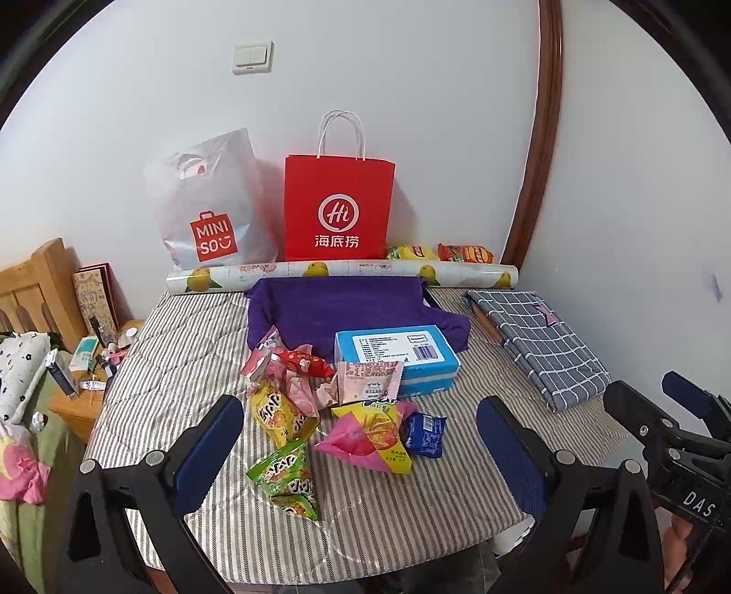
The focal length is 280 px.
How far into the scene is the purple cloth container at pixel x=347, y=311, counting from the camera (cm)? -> 53.2
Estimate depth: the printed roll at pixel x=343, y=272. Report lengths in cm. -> 57.7
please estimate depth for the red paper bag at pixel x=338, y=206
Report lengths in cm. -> 54.9
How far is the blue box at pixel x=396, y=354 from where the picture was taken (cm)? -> 36.0
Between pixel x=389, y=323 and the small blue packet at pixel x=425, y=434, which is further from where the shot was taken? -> pixel x=389, y=323
